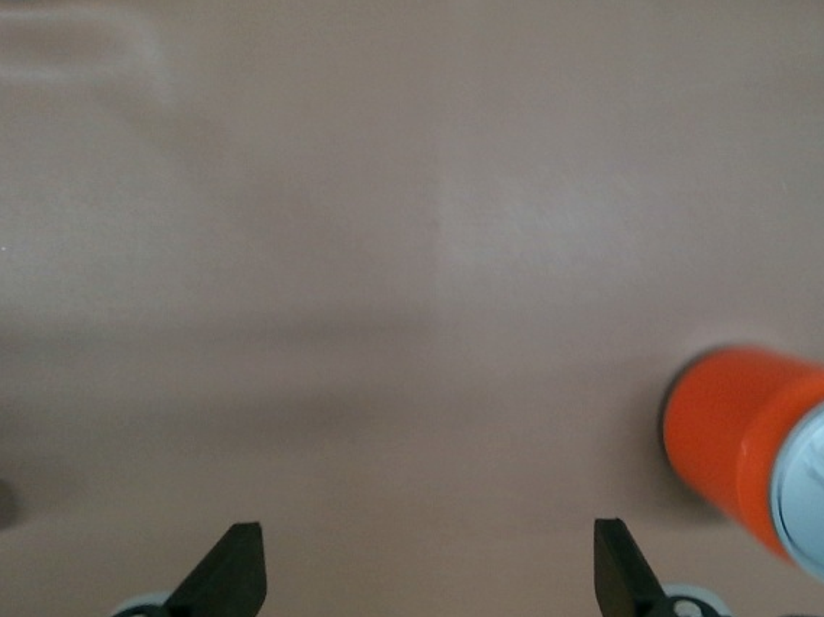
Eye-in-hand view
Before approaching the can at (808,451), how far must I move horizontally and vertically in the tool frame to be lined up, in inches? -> Right: 11 inches, then down: 3 inches.
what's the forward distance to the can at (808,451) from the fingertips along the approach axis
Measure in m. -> 0.28 meters.
